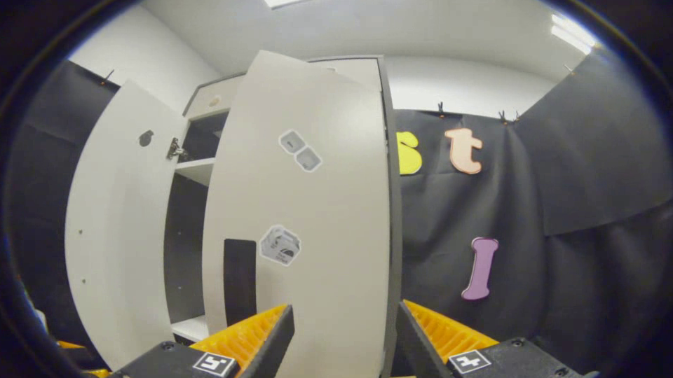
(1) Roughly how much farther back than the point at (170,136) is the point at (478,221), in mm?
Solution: 335
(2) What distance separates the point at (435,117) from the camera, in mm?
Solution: 957
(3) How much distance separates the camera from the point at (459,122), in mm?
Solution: 922
